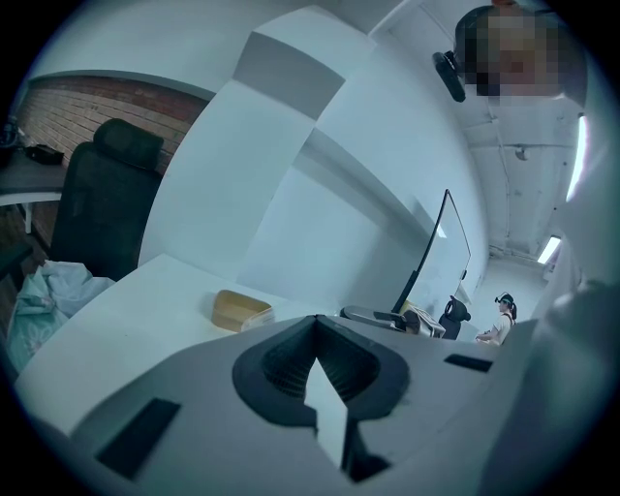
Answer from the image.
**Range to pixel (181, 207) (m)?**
I'd estimate 0.398m.

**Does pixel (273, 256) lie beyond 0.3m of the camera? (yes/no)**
Yes.

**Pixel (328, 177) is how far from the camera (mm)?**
That's 746mm.

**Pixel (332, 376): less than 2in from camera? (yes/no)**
No.

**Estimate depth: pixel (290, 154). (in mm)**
Somewhere near 486mm.

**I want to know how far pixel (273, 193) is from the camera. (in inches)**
Depth: 19.6in.

